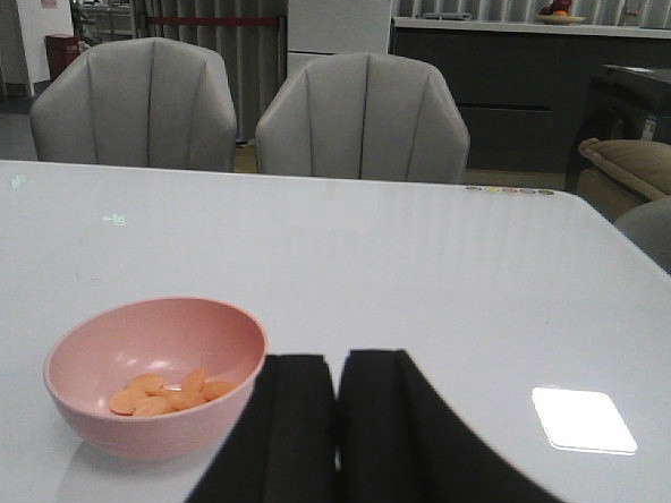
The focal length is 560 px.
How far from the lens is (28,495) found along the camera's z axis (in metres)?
0.319

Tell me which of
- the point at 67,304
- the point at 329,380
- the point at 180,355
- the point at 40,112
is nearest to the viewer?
the point at 329,380

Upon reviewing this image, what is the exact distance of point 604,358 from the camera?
474 millimetres

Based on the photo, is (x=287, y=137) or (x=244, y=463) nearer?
(x=244, y=463)

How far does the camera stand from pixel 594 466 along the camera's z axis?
0.363 meters

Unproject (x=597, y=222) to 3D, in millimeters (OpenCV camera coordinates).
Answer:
(352, -39, 763)

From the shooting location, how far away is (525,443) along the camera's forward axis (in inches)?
14.88

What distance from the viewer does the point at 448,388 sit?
427 mm

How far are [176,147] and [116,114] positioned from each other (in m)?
0.161

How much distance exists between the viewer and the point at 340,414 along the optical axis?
10.8cm

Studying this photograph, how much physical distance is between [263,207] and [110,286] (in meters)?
0.271

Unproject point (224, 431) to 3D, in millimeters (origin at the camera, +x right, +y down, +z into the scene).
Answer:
(-67, 108, 338)

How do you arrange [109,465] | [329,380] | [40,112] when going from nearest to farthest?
[329,380], [109,465], [40,112]

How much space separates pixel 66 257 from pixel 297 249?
25.1 cm

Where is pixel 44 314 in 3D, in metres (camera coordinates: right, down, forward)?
(-0.259, 0.056, 0.496)

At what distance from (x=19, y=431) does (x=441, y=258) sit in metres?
0.439

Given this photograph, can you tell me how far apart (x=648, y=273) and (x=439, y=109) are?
68.1cm

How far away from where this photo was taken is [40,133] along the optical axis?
4.076 feet

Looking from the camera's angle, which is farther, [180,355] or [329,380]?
[180,355]

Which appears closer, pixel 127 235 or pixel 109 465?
pixel 109 465

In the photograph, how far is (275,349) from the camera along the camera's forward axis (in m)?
0.460

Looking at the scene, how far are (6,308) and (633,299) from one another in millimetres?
597

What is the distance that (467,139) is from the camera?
1.181m
